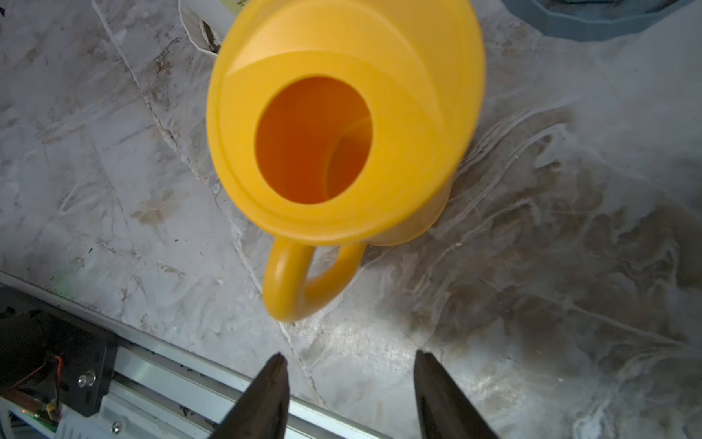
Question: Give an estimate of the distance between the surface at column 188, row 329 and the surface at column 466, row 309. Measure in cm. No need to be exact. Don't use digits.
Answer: Twenty-three centimetres

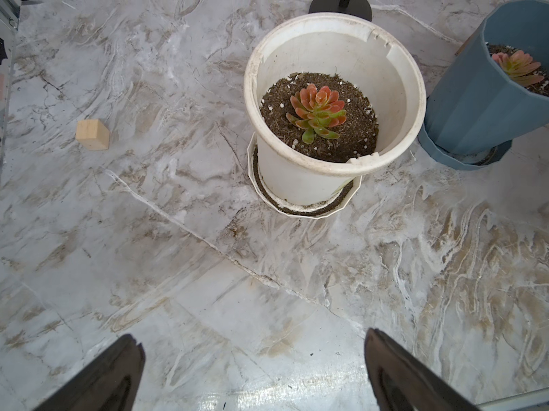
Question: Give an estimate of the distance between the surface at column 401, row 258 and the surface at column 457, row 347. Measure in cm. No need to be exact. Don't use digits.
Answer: Twelve centimetres

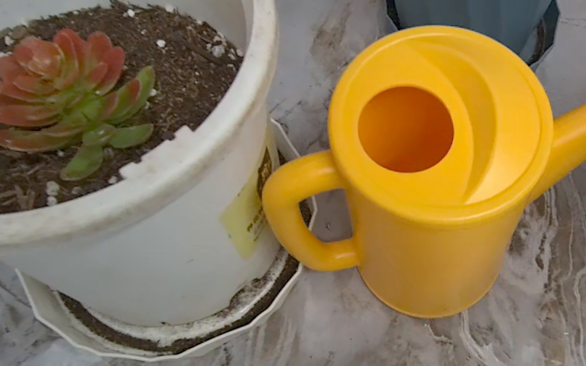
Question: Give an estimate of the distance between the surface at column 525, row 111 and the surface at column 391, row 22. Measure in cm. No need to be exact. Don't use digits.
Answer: Twenty-two centimetres

